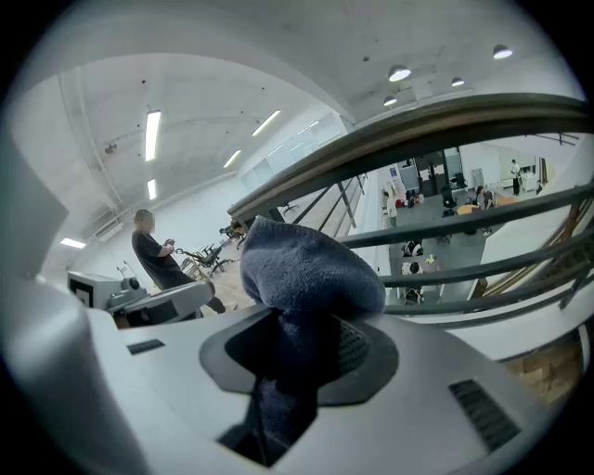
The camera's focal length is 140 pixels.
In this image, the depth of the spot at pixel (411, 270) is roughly 271 cm.
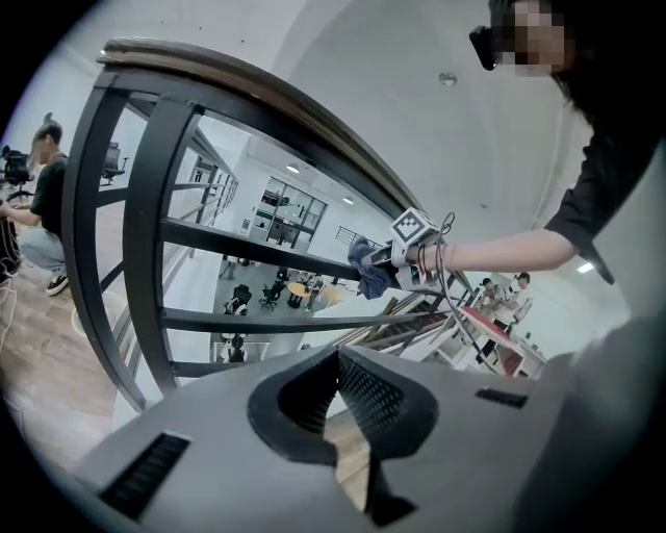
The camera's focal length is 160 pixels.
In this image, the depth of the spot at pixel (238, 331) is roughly 29 cm.
